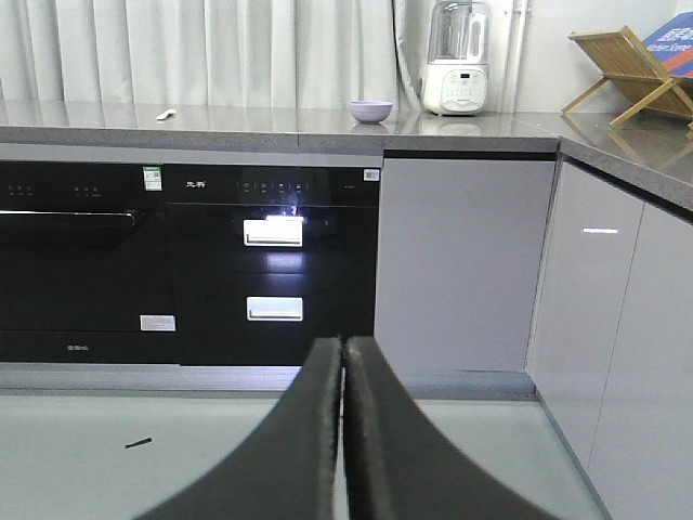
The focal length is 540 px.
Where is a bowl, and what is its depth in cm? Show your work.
Position in the image: (370, 109)
Endpoints: (350, 113), (390, 113)
Span in the image = 390 − 350 = 40 px
True span ≈ 11.8 cm
Depth = focal length × true span / span in the image = 540 × 11.8 / 40 = 159.3 cm
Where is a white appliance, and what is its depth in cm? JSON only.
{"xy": [456, 65], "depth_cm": 175.7}
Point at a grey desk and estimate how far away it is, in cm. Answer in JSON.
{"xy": [260, 137], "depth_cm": 140.6}
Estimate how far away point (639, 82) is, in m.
1.682
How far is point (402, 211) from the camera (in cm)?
148.5
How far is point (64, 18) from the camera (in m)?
1.908
